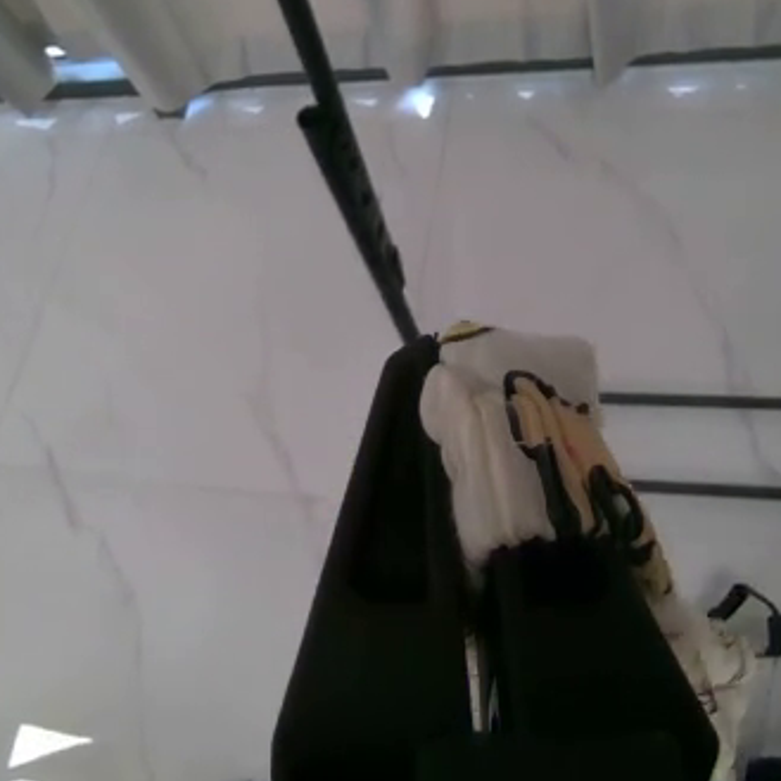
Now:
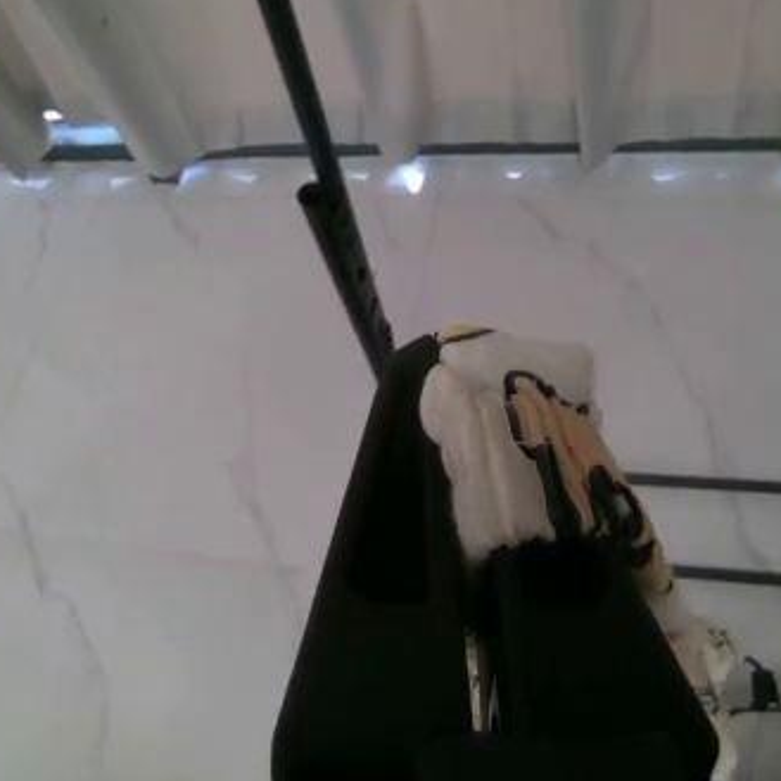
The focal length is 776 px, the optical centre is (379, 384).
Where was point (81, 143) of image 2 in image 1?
[85, 79]
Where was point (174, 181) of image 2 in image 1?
[180, 115]
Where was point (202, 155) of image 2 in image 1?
[208, 87]
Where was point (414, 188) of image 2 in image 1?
[423, 112]
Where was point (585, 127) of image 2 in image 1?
[598, 41]
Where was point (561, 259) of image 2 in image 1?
[574, 180]
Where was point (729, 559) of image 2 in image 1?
[744, 475]
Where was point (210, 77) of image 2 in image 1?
[211, 4]
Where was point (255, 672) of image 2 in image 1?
[280, 595]
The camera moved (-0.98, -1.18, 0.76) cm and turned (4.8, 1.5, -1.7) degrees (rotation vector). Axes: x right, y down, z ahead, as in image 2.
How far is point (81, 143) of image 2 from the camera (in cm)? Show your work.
Same point in image 1: (85, 79)
Lens distortion: small
Corrected for the turn = (85, 79) rotated by (-4.8, -1.5, 1.7) degrees = (79, 141)
Parallax in x = 79 - 81 = -2 px, too small to triangulate
Estimated depth ≈ 182.2 cm
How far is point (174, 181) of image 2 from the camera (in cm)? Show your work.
Same point in image 1: (180, 115)
Lens distortion: small
Corrected for the turn = (180, 115) rotated by (-4.8, -1.5, 1.7) degrees = (171, 178)
Parallax in x = 171 - 174 = -3 px, too small to triangulate
Estimated depth ≈ 175.7 cm
